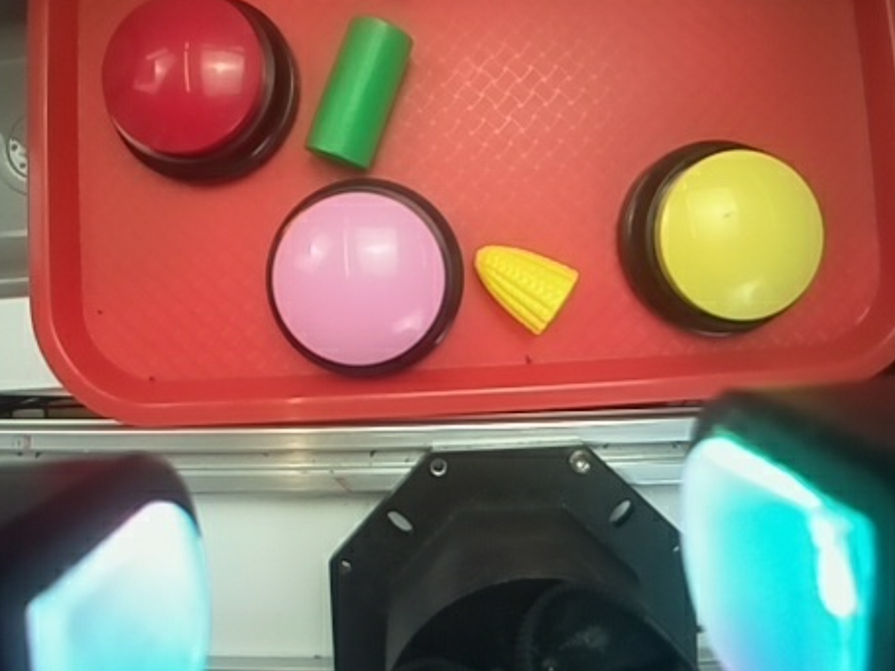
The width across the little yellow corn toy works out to 2.8 centimeters.
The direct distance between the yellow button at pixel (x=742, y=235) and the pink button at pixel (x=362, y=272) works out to 16.4 centimeters.
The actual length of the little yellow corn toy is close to 4.6 centimeters.
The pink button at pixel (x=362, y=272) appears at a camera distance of 27.2 centimeters.
